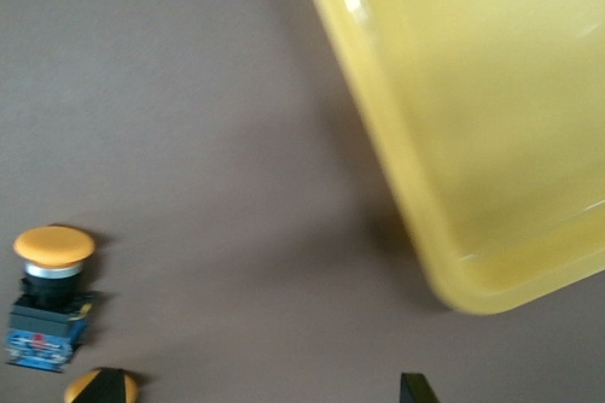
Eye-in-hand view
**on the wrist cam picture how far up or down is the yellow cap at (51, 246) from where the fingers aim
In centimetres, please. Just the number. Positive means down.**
-3.1

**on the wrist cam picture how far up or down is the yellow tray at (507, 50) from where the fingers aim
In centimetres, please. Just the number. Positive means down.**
-13.8

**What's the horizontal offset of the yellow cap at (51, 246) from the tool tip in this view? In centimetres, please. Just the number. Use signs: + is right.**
-12.0

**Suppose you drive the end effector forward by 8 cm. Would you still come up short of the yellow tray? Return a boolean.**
true

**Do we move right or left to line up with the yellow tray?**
right

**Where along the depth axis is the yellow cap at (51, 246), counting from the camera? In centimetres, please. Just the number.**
24.9

